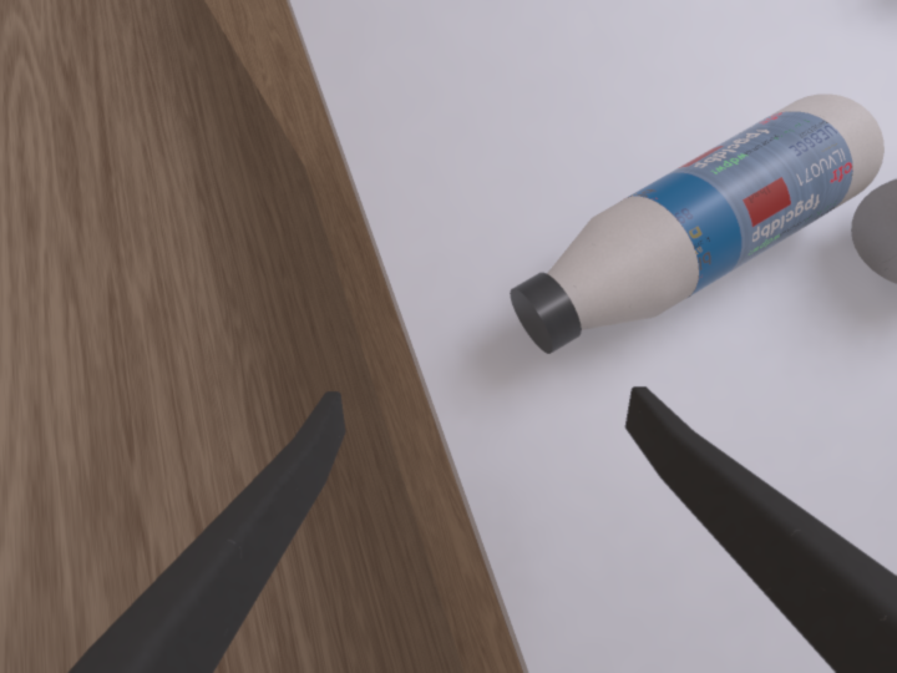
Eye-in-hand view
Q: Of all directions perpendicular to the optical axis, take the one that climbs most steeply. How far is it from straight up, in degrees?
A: 72°
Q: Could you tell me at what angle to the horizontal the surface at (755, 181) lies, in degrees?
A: 7°
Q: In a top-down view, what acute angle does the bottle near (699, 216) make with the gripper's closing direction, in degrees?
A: 29°
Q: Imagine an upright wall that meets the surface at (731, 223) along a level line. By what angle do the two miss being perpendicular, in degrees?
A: 29°
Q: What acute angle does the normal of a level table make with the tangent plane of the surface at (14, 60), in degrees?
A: 0°
